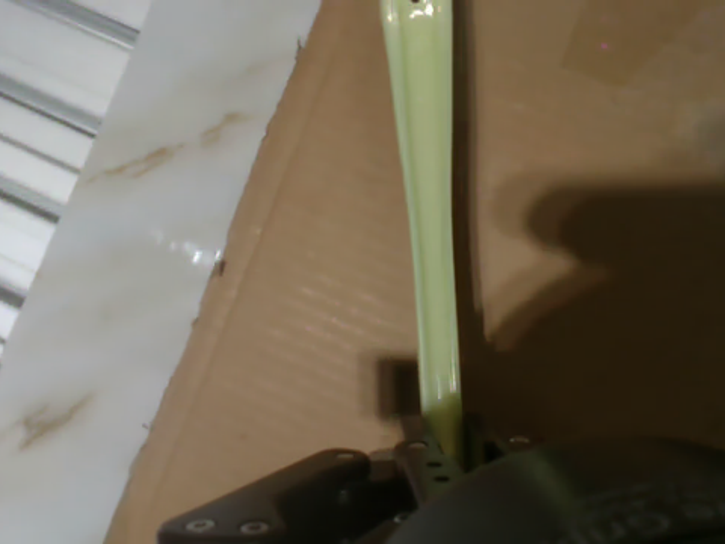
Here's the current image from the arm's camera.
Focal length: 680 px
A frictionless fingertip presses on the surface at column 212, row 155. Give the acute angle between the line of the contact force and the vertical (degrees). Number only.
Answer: 0
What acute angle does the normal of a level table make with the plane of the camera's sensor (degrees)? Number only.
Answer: 87
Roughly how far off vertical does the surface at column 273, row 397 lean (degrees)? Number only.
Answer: 89
